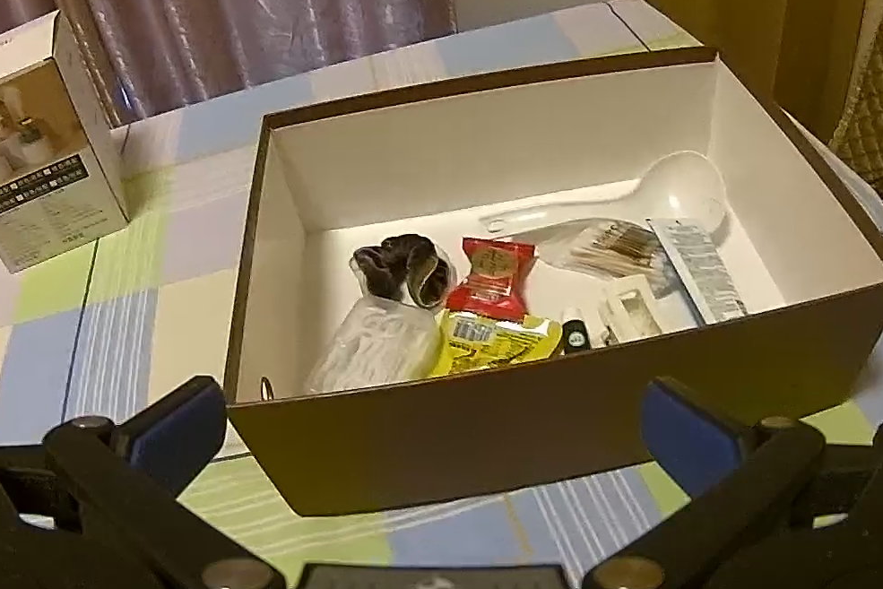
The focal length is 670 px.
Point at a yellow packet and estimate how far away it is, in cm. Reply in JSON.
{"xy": [473, 341], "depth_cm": 41.7}
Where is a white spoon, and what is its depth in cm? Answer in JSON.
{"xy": [682, 187], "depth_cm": 48.5}
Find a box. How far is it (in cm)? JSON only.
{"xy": [349, 175], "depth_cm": 49.6}
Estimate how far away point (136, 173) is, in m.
0.63
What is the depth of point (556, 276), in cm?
46.4
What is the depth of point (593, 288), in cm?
44.9
